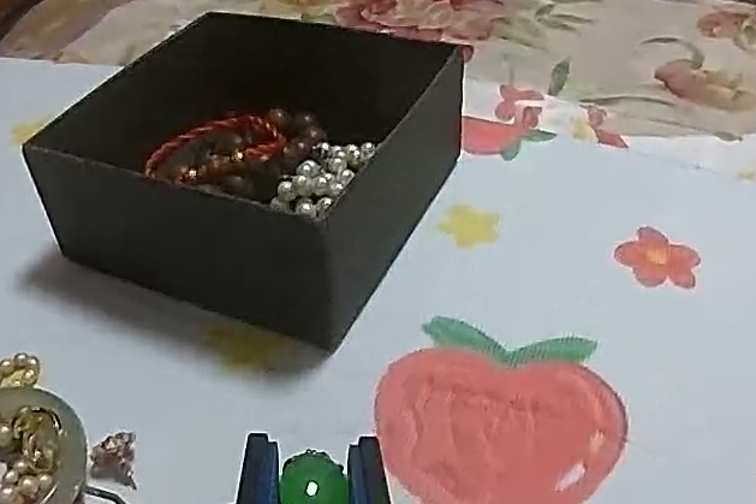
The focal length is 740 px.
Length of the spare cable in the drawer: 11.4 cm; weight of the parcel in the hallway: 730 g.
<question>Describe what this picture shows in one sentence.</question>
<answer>An open black box holding beaded jewelry sits on a white surface printed with fruit and flowers, while a gripper at the bottom edge is around a shiny green object.</answer>
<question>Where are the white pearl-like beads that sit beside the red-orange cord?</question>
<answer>Inside the black box</answer>
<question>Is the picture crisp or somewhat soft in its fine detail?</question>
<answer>The picture is somewhat soft, with fine details smeared.</answer>
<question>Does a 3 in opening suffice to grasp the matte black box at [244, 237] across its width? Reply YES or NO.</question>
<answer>NO.</answer>
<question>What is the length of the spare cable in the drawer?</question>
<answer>The spare cable in the drawer is 11.4 cm long.</answer>
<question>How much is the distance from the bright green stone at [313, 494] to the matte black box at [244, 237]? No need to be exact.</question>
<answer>5 in.</answer>
